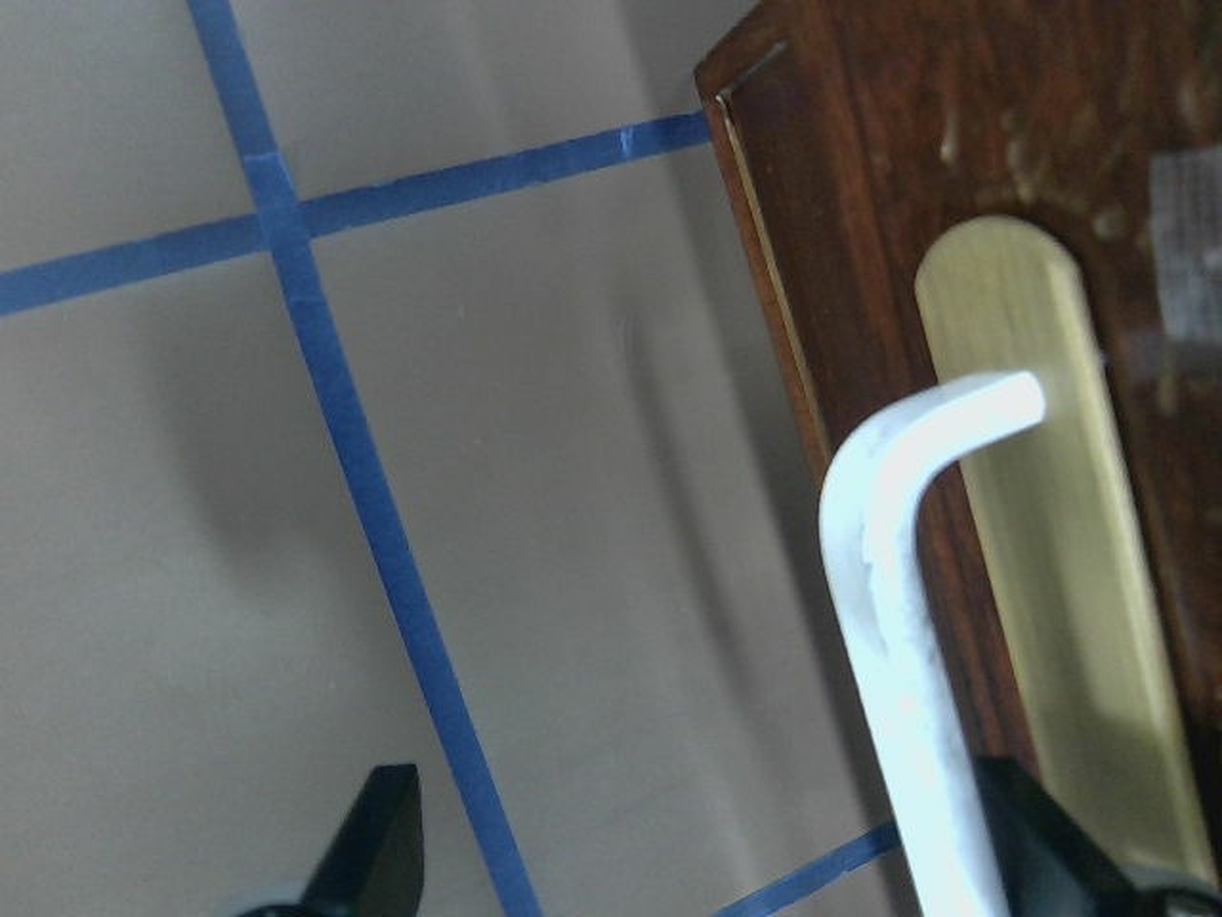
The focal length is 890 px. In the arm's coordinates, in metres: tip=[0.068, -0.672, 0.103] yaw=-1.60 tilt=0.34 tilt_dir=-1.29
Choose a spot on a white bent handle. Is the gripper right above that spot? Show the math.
White bent handle: pixel (884, 467)
Where the gripper would land: (545, 654)
Gap right in the image ≈ 0.018 m
Gap up in the image ≈ 0.057 m
Image right, in the arm's axes = (cos(yaw), sin(yaw)) = (cos(-1.60), sin(-1.60)) = (-0.029, -1.000)
Image up, in the arm's axes = (-sin(yaw), cos(yaw)) = (1.000, -0.029)
Move = gap right · image right + gap up · image up = 0.018 · (-0.029, -1.000) + 0.057 · (1.000, -0.029) = (0.056, -0.020) m
Goal = tip + move = (0.068, -0.672) + (0.056, -0.020) = (0.124, -0.692) m
Length of the move = √(0.056² + (-0.020)²) = 0.059 m
Lined up (within 0.02 m)? 0.059 ≥ 0.02, so no
